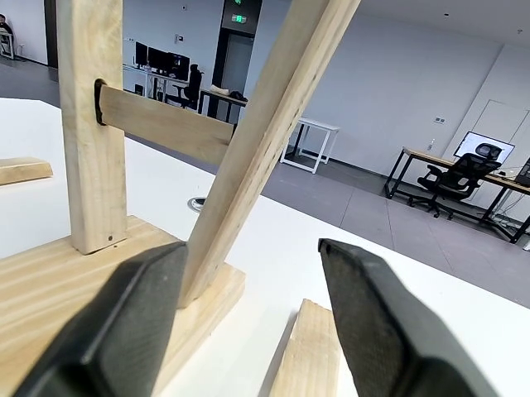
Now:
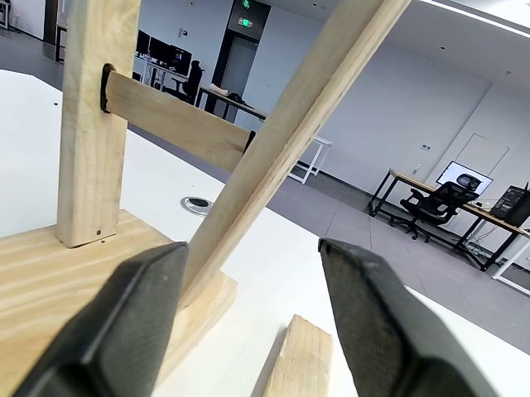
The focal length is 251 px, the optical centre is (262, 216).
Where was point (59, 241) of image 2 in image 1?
[75, 249]
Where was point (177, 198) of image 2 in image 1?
[184, 199]
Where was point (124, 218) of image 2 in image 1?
[133, 223]
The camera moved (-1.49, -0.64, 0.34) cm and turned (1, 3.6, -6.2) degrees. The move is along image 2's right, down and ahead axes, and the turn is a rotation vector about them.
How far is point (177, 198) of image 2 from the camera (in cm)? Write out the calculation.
In image 1: (184, 199)
Lens distortion: small
With the camera's turn undone = (184, 199) rotated by (-1, -3.6, 6.2) degrees = (169, 194)
Shift in x = 169 − 177 = -8 px, too small to triangulate
Depth ≈ 39.8 cm
